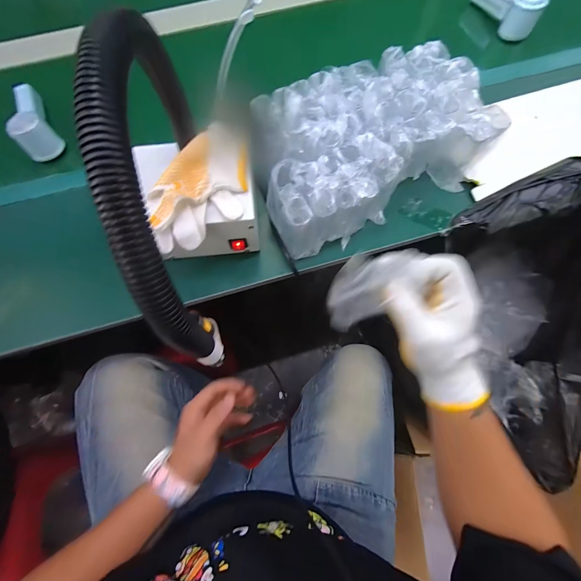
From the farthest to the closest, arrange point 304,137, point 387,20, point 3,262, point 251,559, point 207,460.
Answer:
point 387,20
point 3,262
point 304,137
point 207,460
point 251,559

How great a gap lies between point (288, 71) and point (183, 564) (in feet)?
4.24

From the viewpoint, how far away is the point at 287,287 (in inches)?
40.05

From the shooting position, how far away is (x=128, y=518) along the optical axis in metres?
0.35

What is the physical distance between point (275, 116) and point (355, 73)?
0.15 m

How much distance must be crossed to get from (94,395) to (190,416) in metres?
0.21

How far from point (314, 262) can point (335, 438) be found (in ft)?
1.02

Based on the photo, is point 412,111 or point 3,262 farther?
point 3,262

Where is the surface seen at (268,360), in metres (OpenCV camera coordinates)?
(-0.082, 0.252, 1.076)

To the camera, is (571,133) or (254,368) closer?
(571,133)

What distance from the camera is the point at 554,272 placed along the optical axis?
2.377ft

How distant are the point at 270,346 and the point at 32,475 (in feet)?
2.41

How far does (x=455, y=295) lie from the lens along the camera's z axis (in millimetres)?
290

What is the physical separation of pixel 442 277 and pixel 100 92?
0.30 m

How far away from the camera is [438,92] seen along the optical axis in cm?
43.0

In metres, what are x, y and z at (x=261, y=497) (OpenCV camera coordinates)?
(-0.038, 0.262, 0.383)

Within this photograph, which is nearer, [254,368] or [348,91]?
[348,91]

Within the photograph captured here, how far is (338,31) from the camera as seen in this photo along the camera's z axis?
1028 mm

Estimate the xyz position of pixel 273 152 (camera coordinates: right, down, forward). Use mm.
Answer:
(-24, -196, 414)

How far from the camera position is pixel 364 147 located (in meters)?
0.41

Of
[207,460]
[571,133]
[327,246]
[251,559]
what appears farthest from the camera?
[571,133]

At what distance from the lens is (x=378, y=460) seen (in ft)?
1.70

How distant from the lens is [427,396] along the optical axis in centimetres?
34.1
